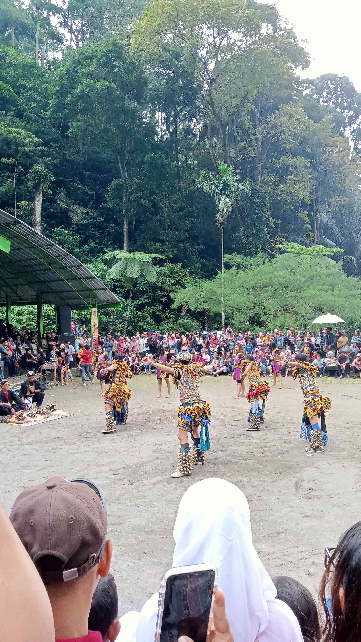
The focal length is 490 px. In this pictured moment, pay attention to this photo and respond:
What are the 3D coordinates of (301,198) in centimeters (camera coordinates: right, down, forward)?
(901, -912, 3628)

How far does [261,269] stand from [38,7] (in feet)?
101

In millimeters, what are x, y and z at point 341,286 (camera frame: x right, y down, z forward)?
(7486, -1579, 22609)

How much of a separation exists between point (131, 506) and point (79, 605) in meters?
4.50

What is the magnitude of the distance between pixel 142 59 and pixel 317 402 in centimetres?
2991

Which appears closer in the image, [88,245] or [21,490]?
[21,490]

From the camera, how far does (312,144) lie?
129 feet

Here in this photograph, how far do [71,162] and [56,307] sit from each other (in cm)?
1649

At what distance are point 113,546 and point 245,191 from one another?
30.1m

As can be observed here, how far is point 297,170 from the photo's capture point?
37312 millimetres

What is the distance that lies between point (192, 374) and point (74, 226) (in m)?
26.9

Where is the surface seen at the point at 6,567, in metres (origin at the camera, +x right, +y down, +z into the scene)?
(-0.30, 0.42, 0.83)

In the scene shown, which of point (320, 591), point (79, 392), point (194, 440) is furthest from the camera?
point (79, 392)

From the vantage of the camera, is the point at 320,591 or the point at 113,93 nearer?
the point at 320,591

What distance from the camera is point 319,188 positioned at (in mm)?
40656

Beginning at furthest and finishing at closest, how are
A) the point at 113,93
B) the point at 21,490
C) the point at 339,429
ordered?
the point at 113,93 > the point at 339,429 > the point at 21,490

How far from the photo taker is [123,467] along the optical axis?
7102 millimetres

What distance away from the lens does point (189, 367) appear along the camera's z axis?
23.5 ft

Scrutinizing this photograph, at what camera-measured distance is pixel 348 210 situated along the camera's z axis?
41.0m

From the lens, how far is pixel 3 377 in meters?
17.8

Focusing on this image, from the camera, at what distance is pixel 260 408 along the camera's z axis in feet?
32.0

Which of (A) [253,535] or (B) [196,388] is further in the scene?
(B) [196,388]

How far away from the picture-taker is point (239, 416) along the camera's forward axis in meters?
10.8
